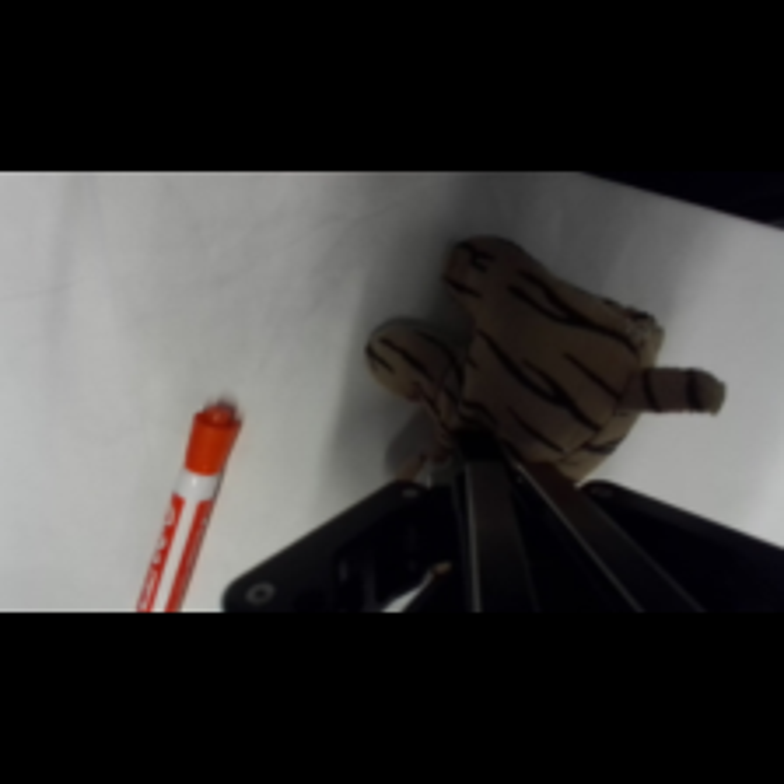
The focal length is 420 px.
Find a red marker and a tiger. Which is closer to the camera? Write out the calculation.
Red marker: at (190, 509), depth ≈ 18.5 cm
Tiger: at (526, 358), depth ≈ 14.6 cm
Comparison: 14.6 < 18.5
Answer: tiger
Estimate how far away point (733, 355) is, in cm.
18.8
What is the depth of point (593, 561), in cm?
8.0
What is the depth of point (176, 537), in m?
0.187
